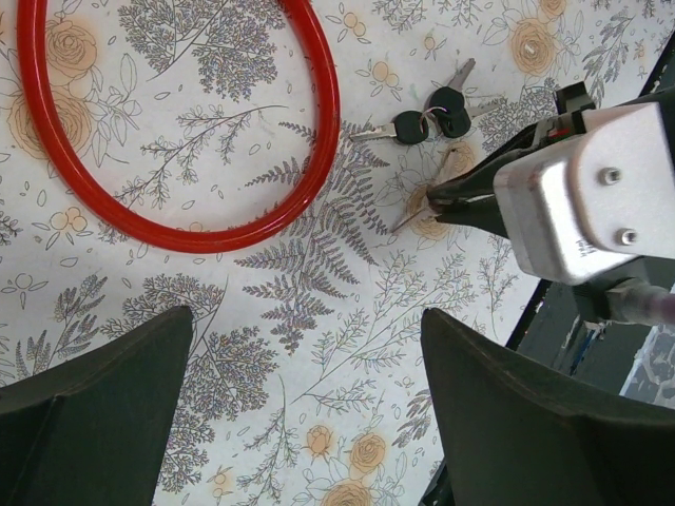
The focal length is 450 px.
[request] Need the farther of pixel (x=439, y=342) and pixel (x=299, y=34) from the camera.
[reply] pixel (x=299, y=34)
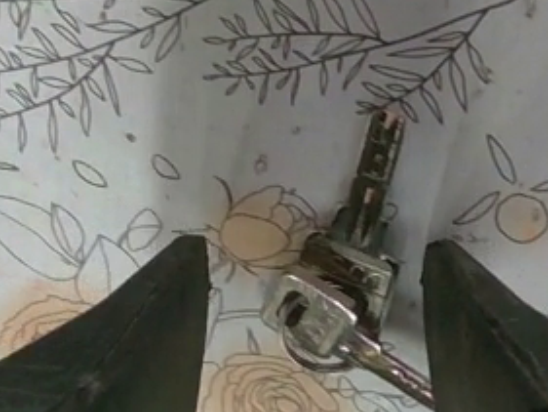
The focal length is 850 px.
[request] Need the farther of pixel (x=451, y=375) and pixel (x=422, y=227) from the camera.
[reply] pixel (x=422, y=227)
